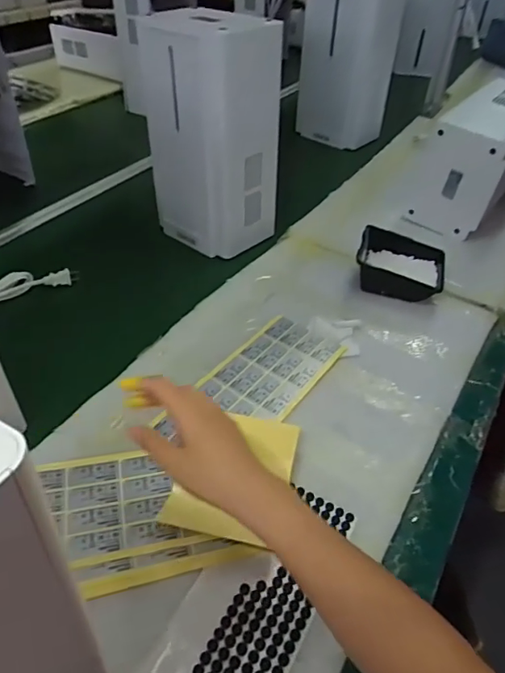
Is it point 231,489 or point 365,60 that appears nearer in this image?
point 231,489

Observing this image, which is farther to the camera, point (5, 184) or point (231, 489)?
point (5, 184)

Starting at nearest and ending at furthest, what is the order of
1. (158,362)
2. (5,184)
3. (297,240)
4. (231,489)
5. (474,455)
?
1. (231,489)
2. (474,455)
3. (158,362)
4. (297,240)
5. (5,184)

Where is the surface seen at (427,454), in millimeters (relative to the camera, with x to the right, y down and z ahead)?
(208, 140, 606)

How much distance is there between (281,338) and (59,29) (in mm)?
1494

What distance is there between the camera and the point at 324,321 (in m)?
0.73

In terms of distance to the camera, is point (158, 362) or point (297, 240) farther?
point (297, 240)

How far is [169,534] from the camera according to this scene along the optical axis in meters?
0.51

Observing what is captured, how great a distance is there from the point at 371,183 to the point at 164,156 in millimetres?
513

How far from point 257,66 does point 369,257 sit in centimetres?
34.7

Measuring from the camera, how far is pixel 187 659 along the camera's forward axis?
0.43 metres

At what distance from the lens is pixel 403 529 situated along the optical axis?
533 mm

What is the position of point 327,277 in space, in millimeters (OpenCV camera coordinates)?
(125, -98, 860)

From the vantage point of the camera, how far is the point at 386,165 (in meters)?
1.18

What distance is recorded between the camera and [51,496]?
53.5 centimetres

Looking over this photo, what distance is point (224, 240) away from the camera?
0.90 metres

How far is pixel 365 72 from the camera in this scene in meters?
1.20

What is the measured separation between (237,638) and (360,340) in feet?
1.41

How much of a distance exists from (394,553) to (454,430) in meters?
0.19

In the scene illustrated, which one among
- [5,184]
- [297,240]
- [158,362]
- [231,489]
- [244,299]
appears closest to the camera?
[231,489]

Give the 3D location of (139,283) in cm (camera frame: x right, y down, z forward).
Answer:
(-21.0, -9.8, 94.8)

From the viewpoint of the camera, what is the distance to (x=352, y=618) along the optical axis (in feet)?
1.27

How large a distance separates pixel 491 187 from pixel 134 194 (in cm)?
64.7
